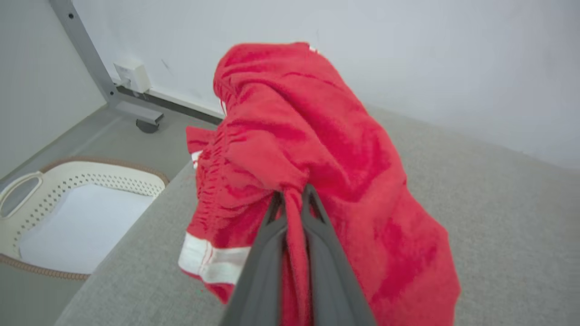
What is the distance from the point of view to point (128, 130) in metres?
0.730

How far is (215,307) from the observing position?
152mm

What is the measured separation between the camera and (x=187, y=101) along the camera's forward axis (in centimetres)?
76.4

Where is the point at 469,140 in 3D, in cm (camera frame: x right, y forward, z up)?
(24.8, 29.5, 2.5)

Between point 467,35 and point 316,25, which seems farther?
point 316,25

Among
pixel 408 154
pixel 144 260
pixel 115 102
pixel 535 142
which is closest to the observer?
pixel 144 260

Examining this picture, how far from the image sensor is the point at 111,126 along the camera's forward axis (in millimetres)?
740

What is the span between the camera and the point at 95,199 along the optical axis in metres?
0.496

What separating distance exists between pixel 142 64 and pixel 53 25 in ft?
0.787

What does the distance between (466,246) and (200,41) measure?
2.191 ft

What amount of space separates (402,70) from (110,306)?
0.550 metres

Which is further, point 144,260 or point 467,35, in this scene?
point 467,35

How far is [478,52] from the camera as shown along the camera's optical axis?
0.378 meters

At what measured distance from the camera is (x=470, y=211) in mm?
209

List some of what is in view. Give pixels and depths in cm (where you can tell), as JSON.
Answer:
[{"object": "garment", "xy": [326, 149]}, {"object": "white perforated laundry basket", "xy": [27, 190]}, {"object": "castor", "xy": [147, 126], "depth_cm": 72.2}]

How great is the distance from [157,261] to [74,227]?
448 millimetres

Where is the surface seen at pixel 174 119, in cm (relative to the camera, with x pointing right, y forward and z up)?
(-39.6, 77.3, 13.5)

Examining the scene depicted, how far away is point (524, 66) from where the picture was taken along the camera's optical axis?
0.365 m
